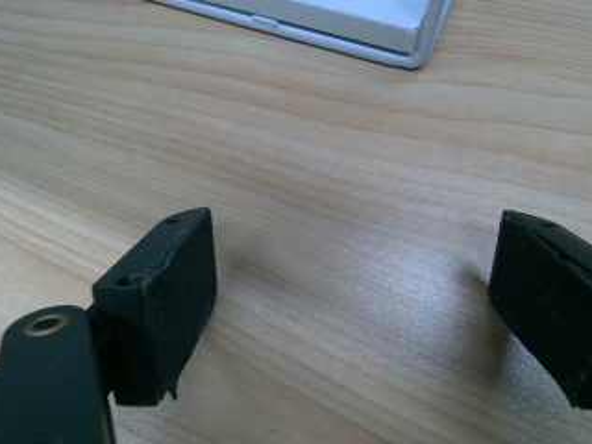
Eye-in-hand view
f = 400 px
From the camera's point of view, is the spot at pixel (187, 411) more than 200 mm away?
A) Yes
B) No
B
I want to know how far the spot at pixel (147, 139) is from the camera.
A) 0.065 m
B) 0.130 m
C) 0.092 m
B
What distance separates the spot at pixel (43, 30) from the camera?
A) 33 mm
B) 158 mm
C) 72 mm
B
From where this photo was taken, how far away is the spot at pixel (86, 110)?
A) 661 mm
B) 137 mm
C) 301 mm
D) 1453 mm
B
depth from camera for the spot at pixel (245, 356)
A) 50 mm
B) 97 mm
B
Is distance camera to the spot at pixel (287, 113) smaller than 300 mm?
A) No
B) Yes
B
